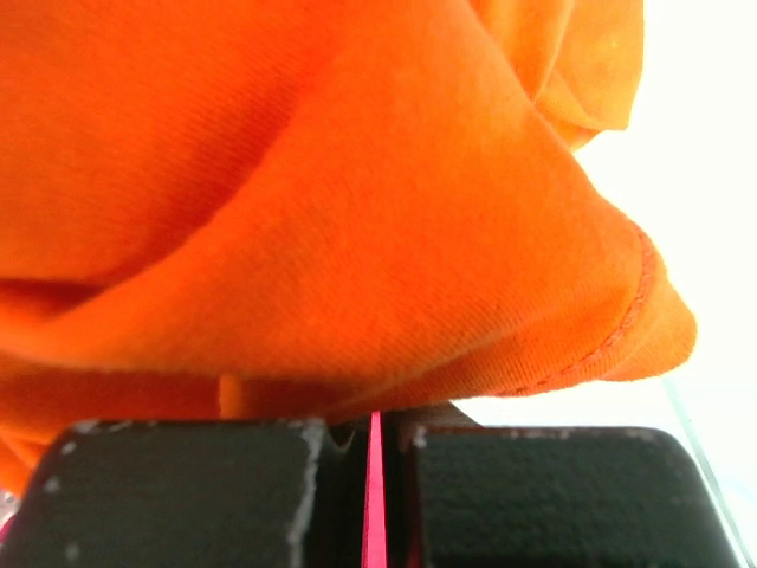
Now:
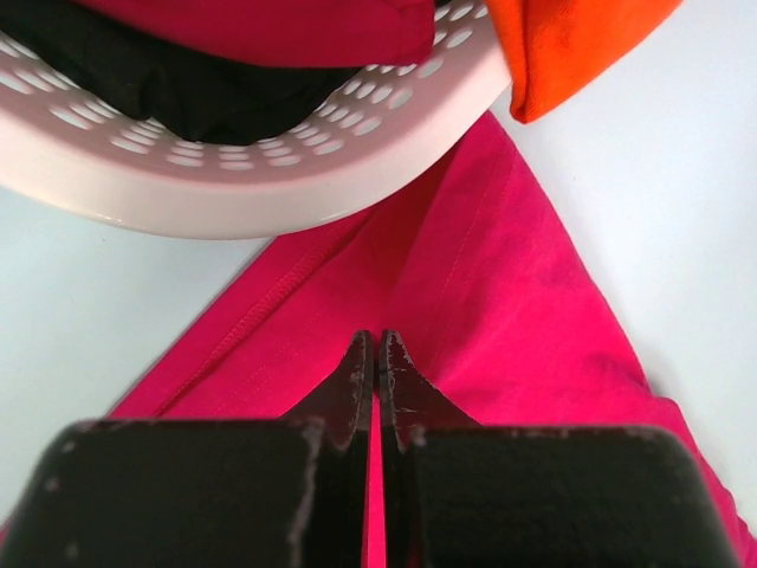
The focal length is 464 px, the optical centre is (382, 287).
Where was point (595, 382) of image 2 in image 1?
out of view
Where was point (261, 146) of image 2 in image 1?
out of view
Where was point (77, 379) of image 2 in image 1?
out of view
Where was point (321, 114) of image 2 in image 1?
out of view
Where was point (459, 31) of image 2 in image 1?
hidden
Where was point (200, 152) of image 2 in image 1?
out of view
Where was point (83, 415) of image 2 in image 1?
out of view
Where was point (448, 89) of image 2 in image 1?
out of view
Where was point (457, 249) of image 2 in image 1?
hidden
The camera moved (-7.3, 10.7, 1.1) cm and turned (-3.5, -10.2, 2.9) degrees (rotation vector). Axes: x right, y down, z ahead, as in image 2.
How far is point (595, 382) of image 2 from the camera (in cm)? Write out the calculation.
Match in image 1: out of view, so can't triangulate
Depth by eye ≈ 26.6 cm
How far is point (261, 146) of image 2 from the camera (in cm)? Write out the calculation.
Match in image 1: out of view, so can't triangulate
Depth by eye ≈ 13.3 cm
